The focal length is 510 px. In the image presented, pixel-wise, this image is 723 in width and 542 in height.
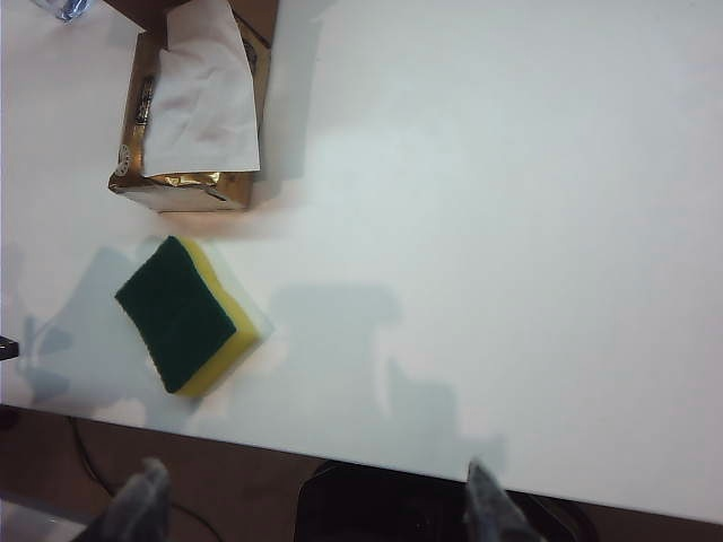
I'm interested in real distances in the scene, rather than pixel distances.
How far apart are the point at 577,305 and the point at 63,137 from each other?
51.2 centimetres

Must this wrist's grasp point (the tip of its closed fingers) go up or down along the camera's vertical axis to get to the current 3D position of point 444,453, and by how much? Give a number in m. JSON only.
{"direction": "down", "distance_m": 0.074}

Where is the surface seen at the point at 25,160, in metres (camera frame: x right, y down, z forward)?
(-0.362, -0.115, 0.545)

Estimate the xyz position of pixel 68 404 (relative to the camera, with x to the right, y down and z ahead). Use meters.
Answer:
(-0.261, 0.118, 0.449)

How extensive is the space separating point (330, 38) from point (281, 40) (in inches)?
1.87

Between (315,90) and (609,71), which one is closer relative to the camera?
(609,71)

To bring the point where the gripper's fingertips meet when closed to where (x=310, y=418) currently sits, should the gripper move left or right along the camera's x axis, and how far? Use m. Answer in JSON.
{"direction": "left", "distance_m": 0.031}

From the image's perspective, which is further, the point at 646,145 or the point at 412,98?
the point at 412,98

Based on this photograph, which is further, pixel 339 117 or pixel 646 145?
pixel 339 117

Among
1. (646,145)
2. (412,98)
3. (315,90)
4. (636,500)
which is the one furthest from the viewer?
(315,90)

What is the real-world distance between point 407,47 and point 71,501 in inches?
64.84

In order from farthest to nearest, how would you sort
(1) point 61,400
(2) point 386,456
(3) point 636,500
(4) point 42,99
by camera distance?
(4) point 42,99
(1) point 61,400
(2) point 386,456
(3) point 636,500

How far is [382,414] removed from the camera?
0.332m

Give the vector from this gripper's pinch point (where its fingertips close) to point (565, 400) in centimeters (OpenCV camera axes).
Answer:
(12.0, 3.6, 19.4)

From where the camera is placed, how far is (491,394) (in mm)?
306

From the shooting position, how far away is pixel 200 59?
14.71 inches

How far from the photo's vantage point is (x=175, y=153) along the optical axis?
1.224 feet

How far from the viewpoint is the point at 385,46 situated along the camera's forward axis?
1.263ft

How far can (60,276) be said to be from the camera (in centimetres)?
48.7

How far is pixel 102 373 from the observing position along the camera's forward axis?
44.1cm

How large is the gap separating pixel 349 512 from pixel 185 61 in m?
0.854

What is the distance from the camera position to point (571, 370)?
0.956 feet

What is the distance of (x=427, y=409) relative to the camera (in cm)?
32.1

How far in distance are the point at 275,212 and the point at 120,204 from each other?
17.2cm

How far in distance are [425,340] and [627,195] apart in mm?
146

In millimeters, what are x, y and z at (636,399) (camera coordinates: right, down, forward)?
(143, 69, 276)

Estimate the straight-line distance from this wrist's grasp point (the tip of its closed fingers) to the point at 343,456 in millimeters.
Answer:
256
